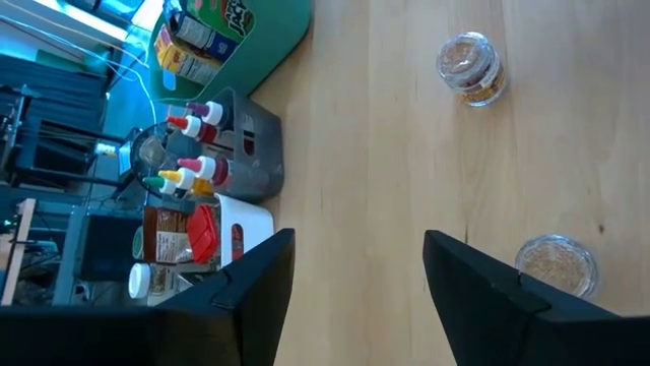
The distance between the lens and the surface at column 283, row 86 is 19 inches.
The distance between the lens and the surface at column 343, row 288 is 13 inches.
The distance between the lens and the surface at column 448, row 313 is 3 inches.
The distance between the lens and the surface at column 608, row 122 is 9 inches.
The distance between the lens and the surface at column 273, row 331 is 3 inches.
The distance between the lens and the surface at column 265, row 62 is 19 inches.
